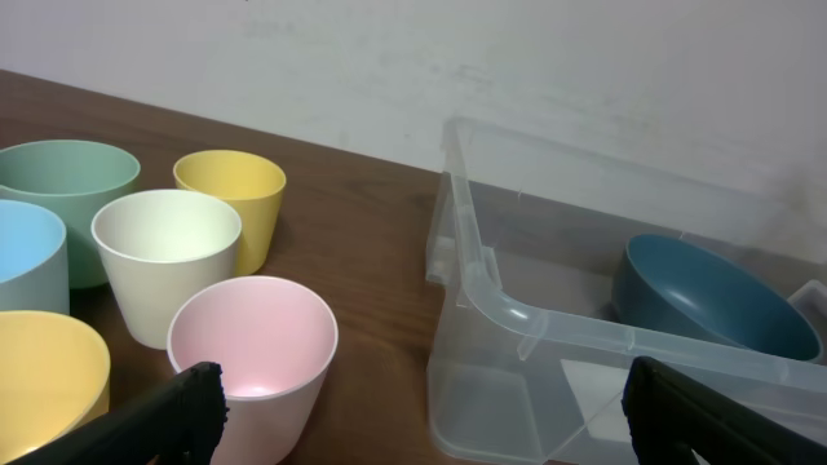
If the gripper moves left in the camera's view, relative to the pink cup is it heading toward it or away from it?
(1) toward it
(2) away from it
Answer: 1
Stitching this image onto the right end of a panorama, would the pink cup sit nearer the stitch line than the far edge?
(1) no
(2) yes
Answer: 2
